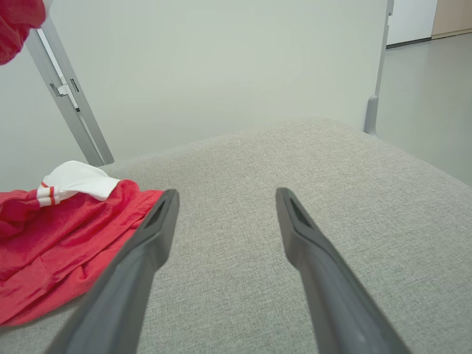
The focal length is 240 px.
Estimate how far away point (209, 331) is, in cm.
18.1
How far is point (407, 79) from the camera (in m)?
2.279
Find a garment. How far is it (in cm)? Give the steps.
Location: (35, 240)
Endpoints: (17, 190), (61, 304)
Apparent size = √((61 − 17)² + (304 − 190)²) = 122 px
True size ≈ 11.2 cm
Depth = focal length × true size ÷ apparent size = 240 × 11.2 ÷ 122 = 22.0 cm
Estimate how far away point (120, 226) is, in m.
0.251
